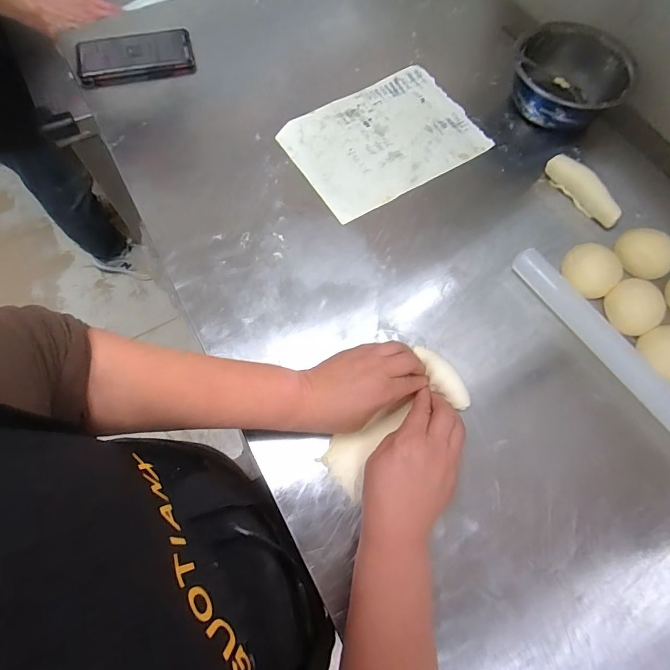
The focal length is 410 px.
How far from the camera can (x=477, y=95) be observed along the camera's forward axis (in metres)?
0.624

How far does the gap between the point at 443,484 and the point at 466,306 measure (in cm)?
20.7

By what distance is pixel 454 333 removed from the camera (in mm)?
459

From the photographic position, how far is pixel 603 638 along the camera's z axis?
35.1cm

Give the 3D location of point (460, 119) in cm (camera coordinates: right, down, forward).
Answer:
(17.9, -30.8, 58.0)

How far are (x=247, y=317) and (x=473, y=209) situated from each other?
321 millimetres

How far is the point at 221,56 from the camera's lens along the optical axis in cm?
67.3

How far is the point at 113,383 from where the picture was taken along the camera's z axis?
0.293 metres

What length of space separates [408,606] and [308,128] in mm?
562

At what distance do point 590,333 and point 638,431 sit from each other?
11.3 cm

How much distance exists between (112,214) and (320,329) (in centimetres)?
130.7

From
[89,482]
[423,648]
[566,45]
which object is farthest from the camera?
[566,45]

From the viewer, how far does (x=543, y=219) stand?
1.733 ft

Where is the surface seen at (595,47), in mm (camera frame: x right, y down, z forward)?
(361, -399, 564)

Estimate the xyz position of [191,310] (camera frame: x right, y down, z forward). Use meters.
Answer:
(-0.162, -0.027, 0.460)

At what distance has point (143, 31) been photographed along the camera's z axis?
2.028 ft

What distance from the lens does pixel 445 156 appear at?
1.821ft

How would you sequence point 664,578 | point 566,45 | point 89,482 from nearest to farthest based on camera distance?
point 89,482 < point 664,578 < point 566,45

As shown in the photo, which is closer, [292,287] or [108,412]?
[108,412]

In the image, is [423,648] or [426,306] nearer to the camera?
[423,648]

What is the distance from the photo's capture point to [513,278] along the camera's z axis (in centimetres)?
48.9

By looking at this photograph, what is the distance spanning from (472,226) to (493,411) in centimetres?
23.5
